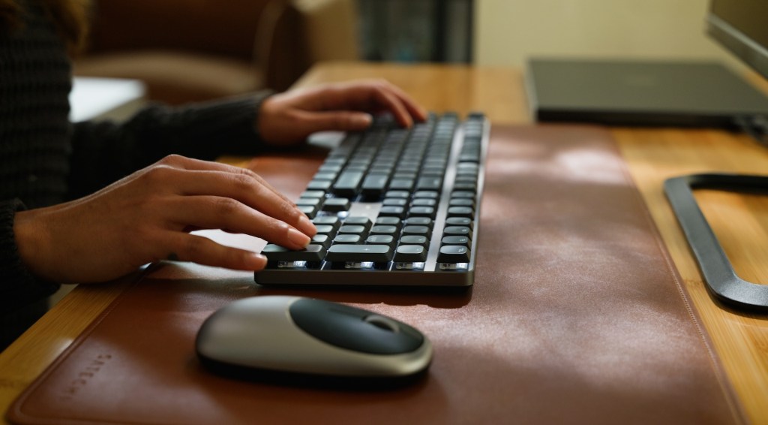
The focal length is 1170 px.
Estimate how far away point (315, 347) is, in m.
0.54
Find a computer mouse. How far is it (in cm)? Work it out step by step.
Position in the image: (310, 345)
Endpoints: (197, 335), (430, 354)
Size in pixels = √((430 - 197)² + (354 - 335)²) = 234 px
Real size ≈ 10.8 cm
Distance from the camera = focal length × real size / size in pixels = 1170 × 10.8 / 234 = 54.0 cm
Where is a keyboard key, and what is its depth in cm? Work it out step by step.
Position in the image: (359, 254)
Endpoints: (325, 254), (391, 254)
Size in pixels = 391 - 325 = 66 px
Real size ≈ 3.6 cm
Distance from the camera = focal length × real size / size in pixels = 1170 × 3.6 / 66 = 63.8 cm
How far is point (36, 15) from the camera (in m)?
0.92
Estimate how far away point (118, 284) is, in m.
0.65
